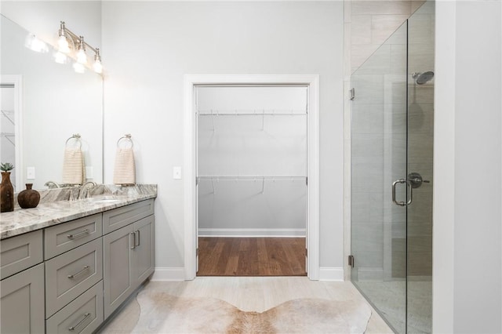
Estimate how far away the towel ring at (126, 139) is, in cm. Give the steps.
Edge pixels: (116, 142), (133, 142)
Actual span ≈ 16.5 cm
Span in the image = 133 - 116 = 17 px
Focal length ≈ 260 px
Distance = focal length × actual span / span in the image = 260 × 16.5 / 17 = 252.4 cm
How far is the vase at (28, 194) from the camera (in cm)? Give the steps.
Edge pixels: (28, 183), (28, 208)
Actual span ≈ 15.8 cm
Span in the image = 208 - 183 = 25 px
Distance = focal length × actual span / span in the image = 260 × 15.8 / 25 = 164.3 cm
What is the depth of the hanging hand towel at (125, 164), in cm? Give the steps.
Edge pixels: (123, 148), (123, 185)
Actual span ≈ 35.0 cm
Span in the image = 185 - 148 = 37 px
Distance = focal length × actual span / span in the image = 260 × 35.0 / 37 = 245.9 cm
